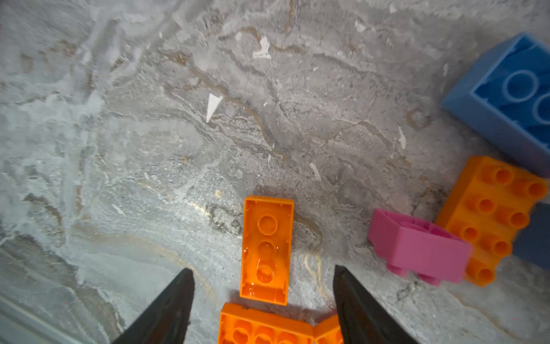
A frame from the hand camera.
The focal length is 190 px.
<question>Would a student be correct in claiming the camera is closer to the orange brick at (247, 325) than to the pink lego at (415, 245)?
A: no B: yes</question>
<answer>A</answer>
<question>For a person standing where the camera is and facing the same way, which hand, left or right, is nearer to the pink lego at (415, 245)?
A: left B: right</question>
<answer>B</answer>
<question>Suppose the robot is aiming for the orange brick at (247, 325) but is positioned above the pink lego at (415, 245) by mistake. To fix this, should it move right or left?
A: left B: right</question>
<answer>A</answer>
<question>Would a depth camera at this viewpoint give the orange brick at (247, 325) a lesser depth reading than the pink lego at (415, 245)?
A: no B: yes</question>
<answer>A</answer>
